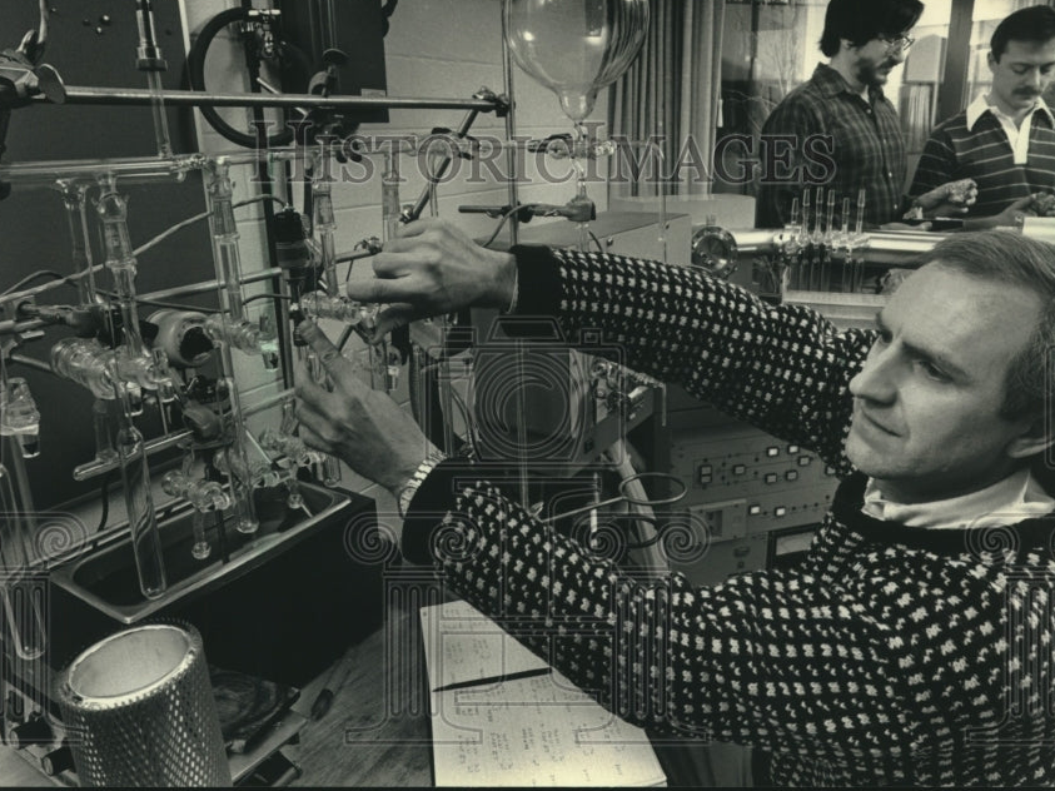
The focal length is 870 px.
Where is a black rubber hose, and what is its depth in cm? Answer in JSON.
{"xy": [200, 83], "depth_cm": 110.6}
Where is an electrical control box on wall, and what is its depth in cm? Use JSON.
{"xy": [332, 28], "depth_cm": 117.1}
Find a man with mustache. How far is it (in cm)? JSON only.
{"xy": [846, 110], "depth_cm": 229.2}
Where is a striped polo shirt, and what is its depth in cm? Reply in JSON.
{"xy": [998, 163], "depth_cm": 237.8}
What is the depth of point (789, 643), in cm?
74.5
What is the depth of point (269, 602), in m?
0.918
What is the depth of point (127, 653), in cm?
73.4
